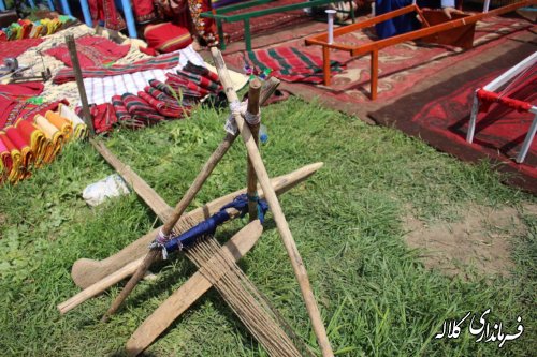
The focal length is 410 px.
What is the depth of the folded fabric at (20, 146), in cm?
336.5
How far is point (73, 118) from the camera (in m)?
3.785
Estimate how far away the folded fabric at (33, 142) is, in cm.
341.8
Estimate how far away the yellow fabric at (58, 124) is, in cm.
363.5
